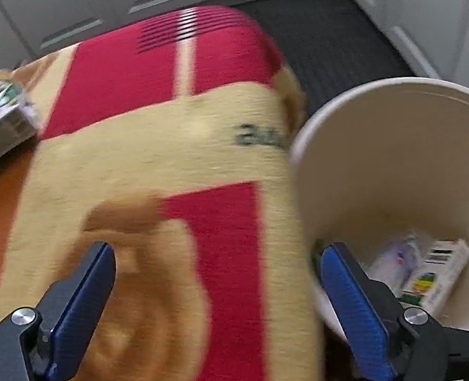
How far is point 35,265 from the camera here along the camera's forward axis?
0.622ft

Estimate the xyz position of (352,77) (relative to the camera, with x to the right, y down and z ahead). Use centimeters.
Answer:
(35.4, -32.6, 91.6)

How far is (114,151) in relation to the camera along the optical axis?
0.739ft

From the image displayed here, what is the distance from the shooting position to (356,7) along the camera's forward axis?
3.601 feet

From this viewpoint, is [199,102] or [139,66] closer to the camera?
[199,102]

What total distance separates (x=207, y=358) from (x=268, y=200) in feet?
0.29

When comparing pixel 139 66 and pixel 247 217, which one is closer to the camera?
pixel 247 217

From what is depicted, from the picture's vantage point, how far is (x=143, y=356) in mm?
150

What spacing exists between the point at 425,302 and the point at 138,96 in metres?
0.40

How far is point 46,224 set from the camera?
0.672ft

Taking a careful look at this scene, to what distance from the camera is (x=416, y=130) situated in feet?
1.08

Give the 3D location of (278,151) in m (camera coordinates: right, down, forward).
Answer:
(0.027, -0.024, 0.205)

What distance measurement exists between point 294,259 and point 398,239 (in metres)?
0.35

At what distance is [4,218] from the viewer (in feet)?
0.71

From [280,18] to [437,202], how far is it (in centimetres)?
101.8

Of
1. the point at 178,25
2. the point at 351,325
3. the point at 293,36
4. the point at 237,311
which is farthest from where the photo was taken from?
the point at 293,36

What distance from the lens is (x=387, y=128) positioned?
0.33 m

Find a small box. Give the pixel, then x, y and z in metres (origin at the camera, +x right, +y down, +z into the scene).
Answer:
(437, 273), at (0.264, 0.113, 0.375)
